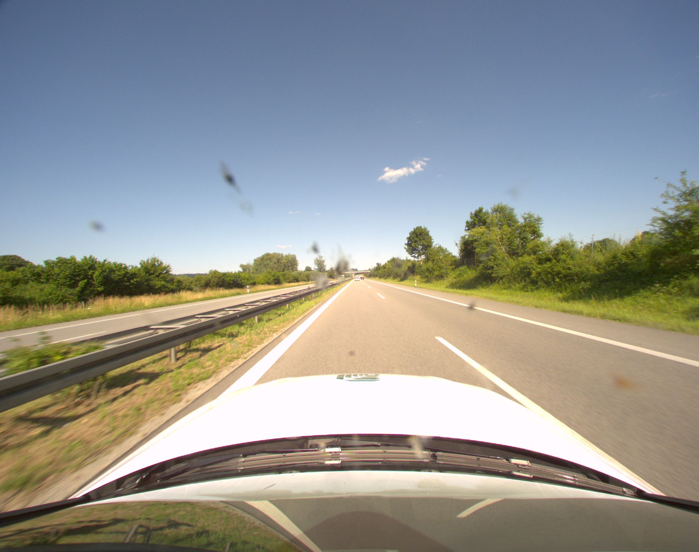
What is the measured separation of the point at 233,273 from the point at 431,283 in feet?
121

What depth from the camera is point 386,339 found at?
6.28m

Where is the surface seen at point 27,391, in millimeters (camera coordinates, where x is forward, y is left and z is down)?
(2408, 3013, 1063)

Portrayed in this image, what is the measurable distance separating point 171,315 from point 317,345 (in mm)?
10831

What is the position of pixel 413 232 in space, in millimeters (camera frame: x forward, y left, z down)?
(53803, -12088, -8556)

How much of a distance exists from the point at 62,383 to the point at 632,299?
17.1 meters

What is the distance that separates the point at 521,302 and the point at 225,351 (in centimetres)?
1438

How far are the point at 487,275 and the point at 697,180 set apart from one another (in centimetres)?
1562

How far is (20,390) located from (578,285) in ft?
64.0

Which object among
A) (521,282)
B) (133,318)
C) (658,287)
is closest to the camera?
(658,287)

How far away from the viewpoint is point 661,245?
1012 centimetres

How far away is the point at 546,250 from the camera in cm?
1806

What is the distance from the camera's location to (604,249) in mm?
16307

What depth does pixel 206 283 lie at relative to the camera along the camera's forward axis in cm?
4303

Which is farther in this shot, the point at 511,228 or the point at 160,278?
the point at 160,278

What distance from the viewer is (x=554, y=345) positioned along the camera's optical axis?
18.3 ft

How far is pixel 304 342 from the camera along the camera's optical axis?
6157 mm

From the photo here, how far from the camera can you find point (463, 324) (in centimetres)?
800

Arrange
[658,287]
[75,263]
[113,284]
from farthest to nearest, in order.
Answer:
[113,284] → [75,263] → [658,287]

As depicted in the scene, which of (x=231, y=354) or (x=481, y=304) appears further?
(x=481, y=304)

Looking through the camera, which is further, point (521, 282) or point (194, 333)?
point (521, 282)

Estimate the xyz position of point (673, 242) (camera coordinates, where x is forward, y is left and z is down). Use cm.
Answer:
(991, -1210, -121)

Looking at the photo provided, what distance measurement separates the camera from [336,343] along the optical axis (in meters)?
5.96
